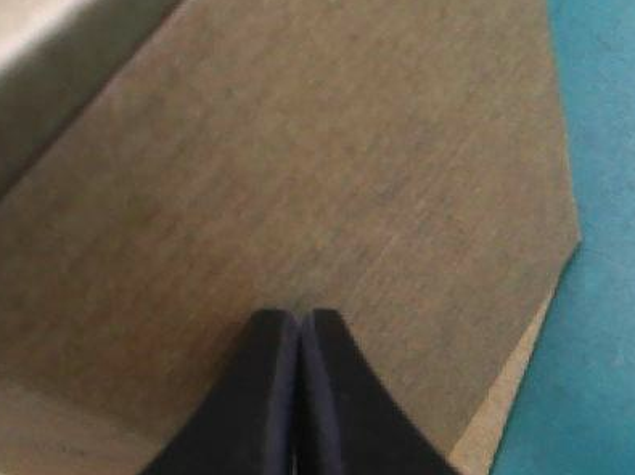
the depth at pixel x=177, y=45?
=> roughly 0.081 meters
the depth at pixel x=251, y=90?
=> roughly 0.094 meters
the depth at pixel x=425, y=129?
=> roughly 0.132 meters
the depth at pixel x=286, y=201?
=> roughly 0.112 meters
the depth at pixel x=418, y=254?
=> roughly 0.158 meters
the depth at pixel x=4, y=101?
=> roughly 0.069 meters
